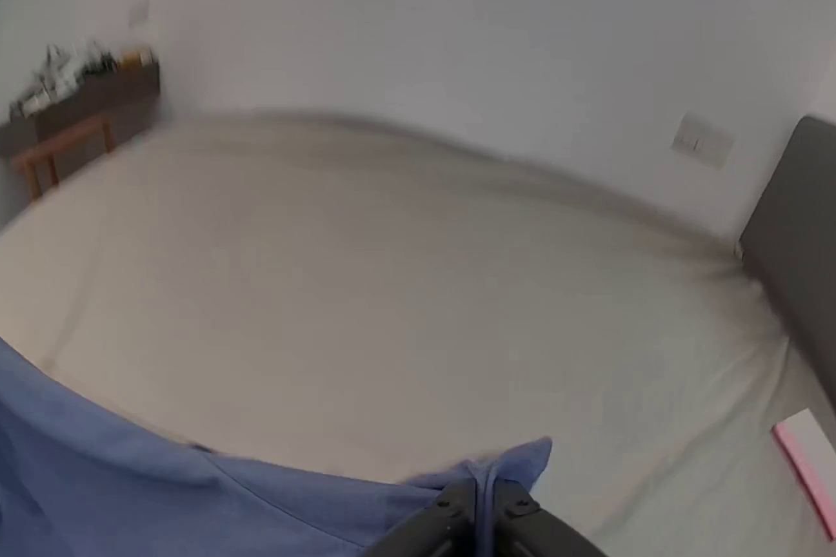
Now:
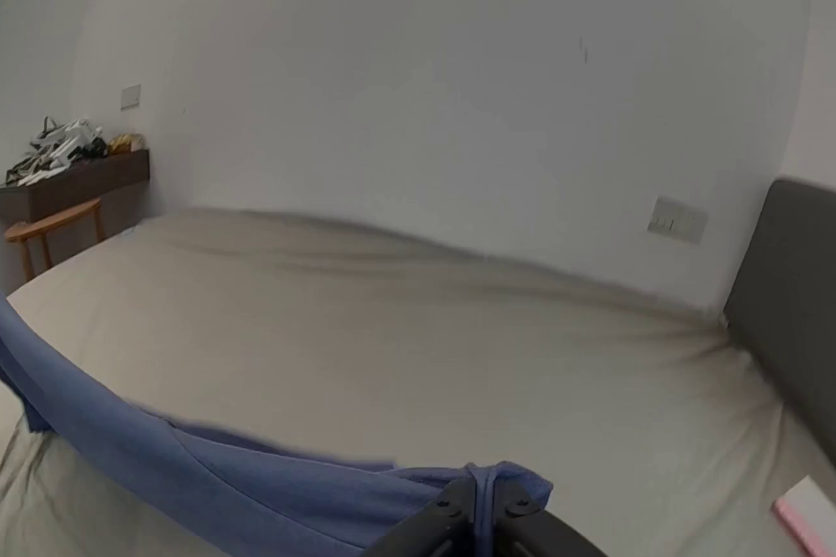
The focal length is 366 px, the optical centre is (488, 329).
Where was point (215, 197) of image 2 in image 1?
[228, 103]
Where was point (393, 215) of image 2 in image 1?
[411, 115]
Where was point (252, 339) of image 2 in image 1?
[267, 226]
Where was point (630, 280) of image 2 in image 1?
[649, 197]
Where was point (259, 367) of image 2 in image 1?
[274, 251]
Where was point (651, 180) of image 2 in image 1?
[678, 99]
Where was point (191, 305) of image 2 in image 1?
[204, 199]
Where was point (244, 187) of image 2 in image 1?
[258, 91]
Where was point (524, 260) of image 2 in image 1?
[543, 166]
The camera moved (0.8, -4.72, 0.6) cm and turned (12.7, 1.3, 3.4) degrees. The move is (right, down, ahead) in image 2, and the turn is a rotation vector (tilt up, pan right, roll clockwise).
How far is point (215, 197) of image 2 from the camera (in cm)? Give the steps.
Match in image 1: (228, 103)
Lens distortion: too large to triangulate
Depth ≈ 105.1 cm
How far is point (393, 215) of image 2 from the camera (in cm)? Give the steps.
Match in image 1: (411, 115)
Lens distortion: too large to triangulate
Depth ≈ 104.6 cm
